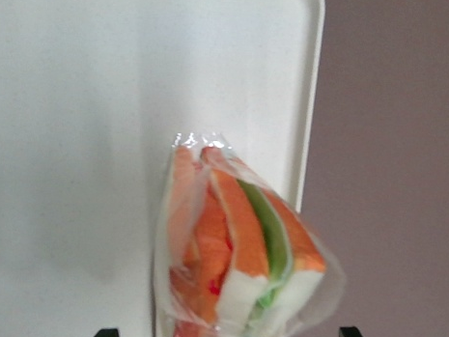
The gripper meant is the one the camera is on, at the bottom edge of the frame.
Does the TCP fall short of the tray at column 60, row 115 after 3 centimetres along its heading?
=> yep
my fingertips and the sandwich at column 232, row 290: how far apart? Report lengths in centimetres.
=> 3.9 centimetres
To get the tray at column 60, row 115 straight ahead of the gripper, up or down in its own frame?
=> up
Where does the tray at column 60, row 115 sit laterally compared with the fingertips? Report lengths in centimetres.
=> left: 9.5 centimetres
